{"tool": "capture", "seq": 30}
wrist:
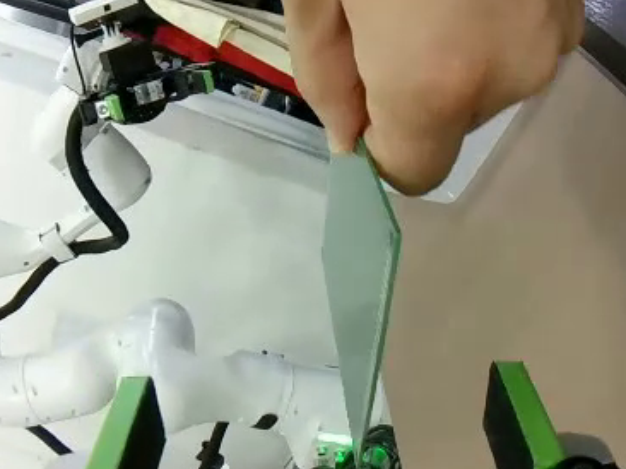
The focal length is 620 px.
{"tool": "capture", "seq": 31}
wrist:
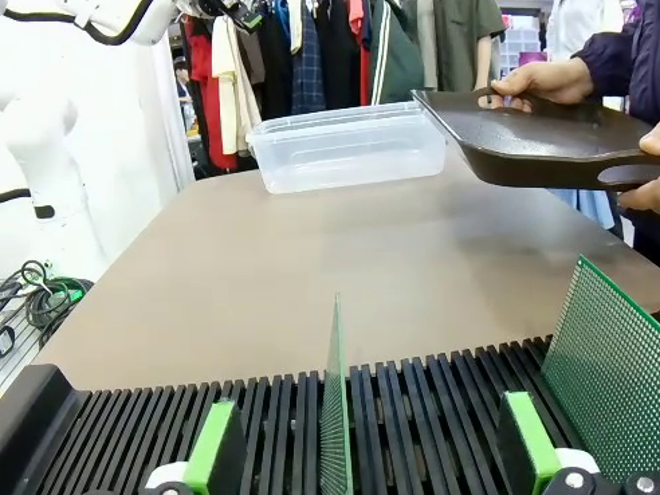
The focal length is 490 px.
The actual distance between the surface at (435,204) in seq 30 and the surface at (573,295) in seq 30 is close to 10.7 inches.
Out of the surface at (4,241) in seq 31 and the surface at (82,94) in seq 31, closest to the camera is the surface at (4,241) in seq 31.
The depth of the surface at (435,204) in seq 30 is 27.1 inches.
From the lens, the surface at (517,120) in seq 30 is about 22.7 inches away.
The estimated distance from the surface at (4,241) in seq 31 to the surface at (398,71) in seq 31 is 60.0 inches.
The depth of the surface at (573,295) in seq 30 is 17.1 inches.
